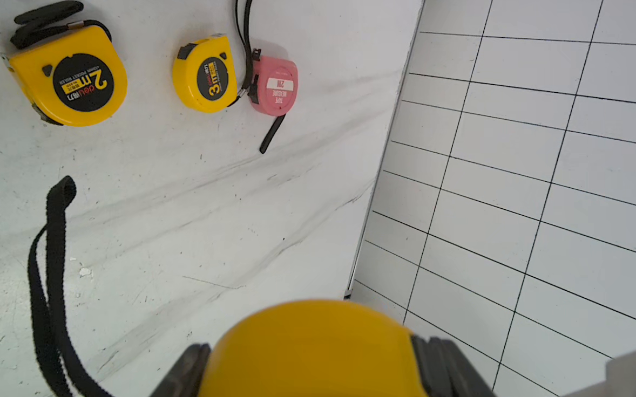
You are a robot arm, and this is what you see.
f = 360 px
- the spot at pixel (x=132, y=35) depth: 0.26m
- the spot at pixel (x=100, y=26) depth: 0.24m
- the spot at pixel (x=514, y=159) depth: 0.64m
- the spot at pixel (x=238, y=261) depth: 0.45m
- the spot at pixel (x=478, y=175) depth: 0.67m
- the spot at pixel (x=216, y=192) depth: 0.38m
